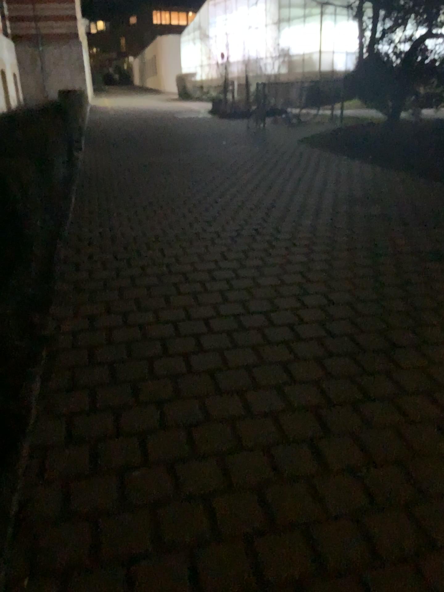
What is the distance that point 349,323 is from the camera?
122 inches

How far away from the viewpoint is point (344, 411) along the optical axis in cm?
230

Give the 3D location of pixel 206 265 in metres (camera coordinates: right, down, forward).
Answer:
(-0.12, -0.19, 4.00)

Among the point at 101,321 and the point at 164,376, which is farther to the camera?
the point at 101,321

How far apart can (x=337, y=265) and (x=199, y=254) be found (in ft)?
3.81

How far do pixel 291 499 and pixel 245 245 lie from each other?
2.89m

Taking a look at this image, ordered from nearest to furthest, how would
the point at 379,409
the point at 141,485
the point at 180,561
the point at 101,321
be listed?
the point at 180,561
the point at 141,485
the point at 379,409
the point at 101,321

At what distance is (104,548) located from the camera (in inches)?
63.8

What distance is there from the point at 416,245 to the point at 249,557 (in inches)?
141

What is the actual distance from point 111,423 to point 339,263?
247 cm

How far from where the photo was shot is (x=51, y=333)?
2928 mm

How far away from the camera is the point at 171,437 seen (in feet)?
6.98

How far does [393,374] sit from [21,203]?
257cm

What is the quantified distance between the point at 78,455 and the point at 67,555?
45cm

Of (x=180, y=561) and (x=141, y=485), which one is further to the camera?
(x=141, y=485)

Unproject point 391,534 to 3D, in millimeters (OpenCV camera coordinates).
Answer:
(580, 836, 1695)

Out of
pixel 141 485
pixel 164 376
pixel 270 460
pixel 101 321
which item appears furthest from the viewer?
pixel 101 321

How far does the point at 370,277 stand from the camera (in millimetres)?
3764

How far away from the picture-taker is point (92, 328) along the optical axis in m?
3.00

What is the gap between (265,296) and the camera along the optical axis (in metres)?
3.47

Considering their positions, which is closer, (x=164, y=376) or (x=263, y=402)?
(x=263, y=402)

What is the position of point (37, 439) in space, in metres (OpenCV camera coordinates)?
(-0.78, 0.63, 2.10)

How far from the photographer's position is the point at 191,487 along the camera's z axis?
6.11ft
